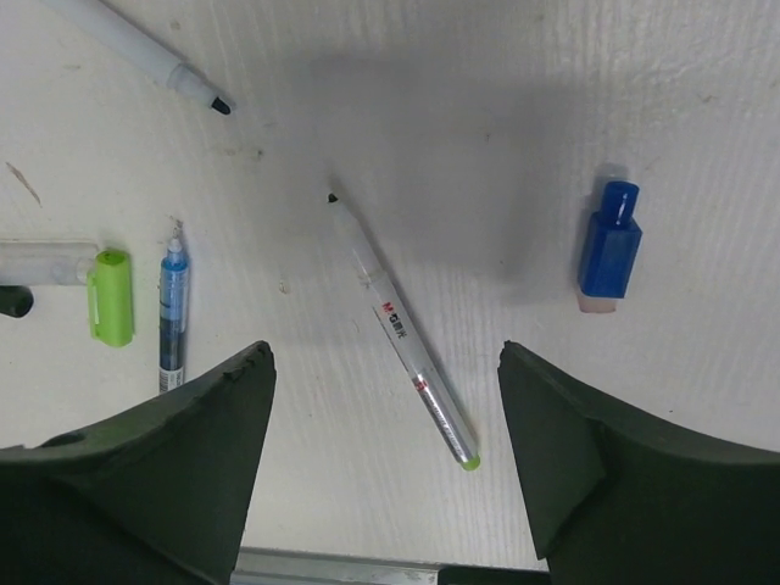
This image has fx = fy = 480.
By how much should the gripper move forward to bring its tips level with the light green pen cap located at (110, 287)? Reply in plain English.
Depth-wise, along the approach, the light green pen cap located at (110, 287) lies in front of the fingers by 0.032 m.
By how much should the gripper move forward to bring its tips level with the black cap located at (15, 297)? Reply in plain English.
Depth-wise, along the approach, the black cap located at (15, 297) lies in front of the fingers by 0.038 m.
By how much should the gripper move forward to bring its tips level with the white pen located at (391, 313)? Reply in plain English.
Depth-wise, along the approach, the white pen located at (391, 313) lies in front of the fingers by 0.020 m.
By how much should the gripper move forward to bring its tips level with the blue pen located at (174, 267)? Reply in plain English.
Depth-wise, along the approach, the blue pen located at (174, 267) lies in front of the fingers by 0.033 m.
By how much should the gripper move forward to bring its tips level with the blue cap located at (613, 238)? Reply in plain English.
Depth-wise, along the approach, the blue cap located at (613, 238) lies in front of the fingers by 0.015 m.
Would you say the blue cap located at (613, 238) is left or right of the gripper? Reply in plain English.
The lateral correction needed for the blue cap located at (613, 238) is to the right.
